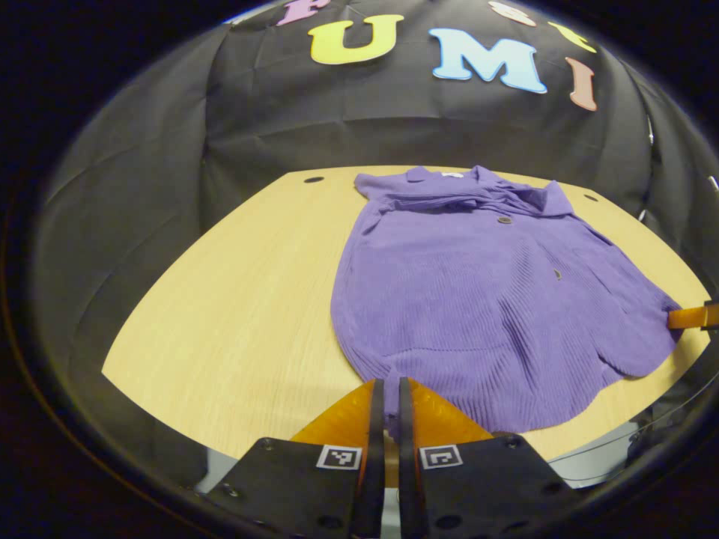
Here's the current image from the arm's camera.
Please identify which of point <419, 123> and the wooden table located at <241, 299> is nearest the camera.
wooden table located at <241, 299>
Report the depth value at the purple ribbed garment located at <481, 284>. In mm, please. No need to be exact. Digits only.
227
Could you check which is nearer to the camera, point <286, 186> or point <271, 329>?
point <271, 329>
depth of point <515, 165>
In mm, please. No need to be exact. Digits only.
625
